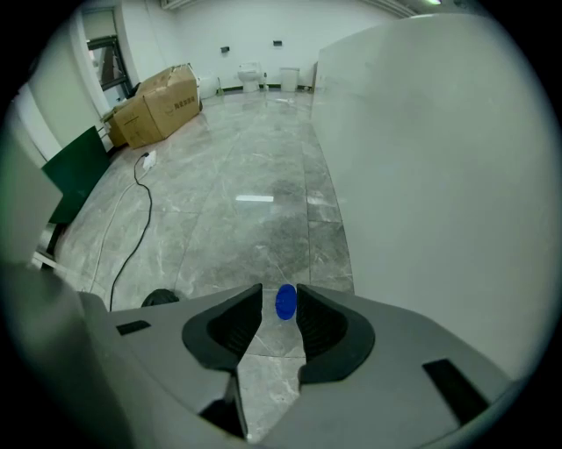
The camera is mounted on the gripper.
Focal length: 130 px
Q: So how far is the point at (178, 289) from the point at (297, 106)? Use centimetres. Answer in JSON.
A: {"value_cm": 185.9}
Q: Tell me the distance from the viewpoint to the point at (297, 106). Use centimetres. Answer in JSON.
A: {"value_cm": 123.9}
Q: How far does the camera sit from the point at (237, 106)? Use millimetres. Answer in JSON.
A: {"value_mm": 1273}
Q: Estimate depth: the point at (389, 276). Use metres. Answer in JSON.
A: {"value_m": 0.208}
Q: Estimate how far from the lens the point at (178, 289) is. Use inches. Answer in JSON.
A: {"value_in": 12.5}
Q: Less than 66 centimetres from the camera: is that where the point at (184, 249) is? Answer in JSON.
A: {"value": true}
